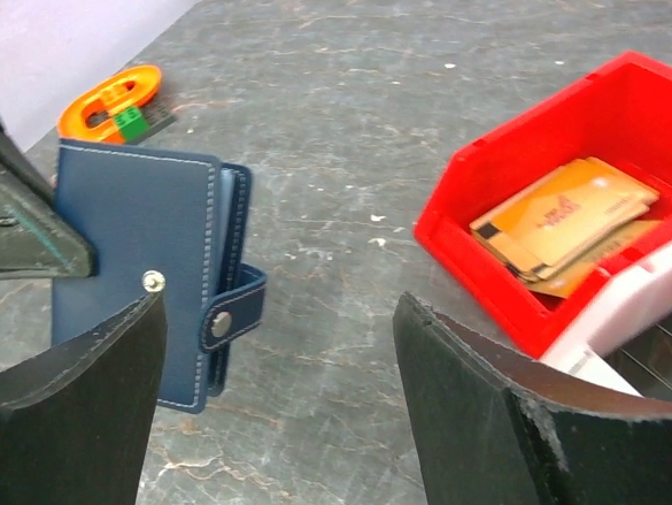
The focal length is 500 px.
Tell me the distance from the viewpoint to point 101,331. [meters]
0.105 m
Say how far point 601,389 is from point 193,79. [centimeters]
62.9 cm
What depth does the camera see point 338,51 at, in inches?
22.6 in
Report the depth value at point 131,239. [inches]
7.5 in
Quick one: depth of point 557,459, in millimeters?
64 mm
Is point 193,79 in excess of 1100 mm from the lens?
no
